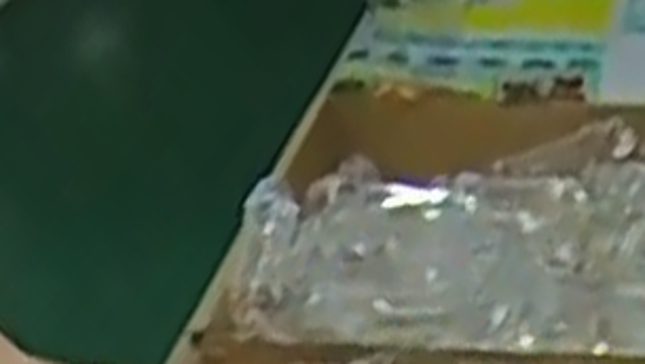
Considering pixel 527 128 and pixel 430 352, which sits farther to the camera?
pixel 527 128

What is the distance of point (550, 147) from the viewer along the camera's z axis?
3.053 feet

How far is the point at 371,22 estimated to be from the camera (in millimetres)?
1239

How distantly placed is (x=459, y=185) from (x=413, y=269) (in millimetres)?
149

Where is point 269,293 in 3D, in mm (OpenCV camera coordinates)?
(-24, 52, 771)

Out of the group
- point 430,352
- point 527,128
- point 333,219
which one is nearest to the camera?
point 430,352

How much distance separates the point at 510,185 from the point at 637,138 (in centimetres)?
8.0

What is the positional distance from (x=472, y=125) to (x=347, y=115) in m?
0.077

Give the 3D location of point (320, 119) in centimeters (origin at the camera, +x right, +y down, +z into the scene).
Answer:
(-0.1, -3.8, 98.7)

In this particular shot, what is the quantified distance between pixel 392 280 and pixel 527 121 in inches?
8.44

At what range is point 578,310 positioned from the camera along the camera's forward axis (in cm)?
75.7

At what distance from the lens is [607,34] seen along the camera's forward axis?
47.75 inches

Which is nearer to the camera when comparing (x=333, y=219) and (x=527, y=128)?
(x=333, y=219)

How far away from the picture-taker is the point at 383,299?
77.1 cm

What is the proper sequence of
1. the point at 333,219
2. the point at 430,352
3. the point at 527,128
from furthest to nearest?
1. the point at 527,128
2. the point at 333,219
3. the point at 430,352

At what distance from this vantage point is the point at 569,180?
3.087 feet

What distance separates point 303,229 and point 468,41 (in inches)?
16.65

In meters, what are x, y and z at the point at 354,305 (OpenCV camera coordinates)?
(0.015, 0.058, 0.770)

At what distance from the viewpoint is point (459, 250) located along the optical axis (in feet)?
2.604

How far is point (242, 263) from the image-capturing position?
0.796m

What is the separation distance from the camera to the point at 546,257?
793 millimetres

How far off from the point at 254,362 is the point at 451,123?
303mm
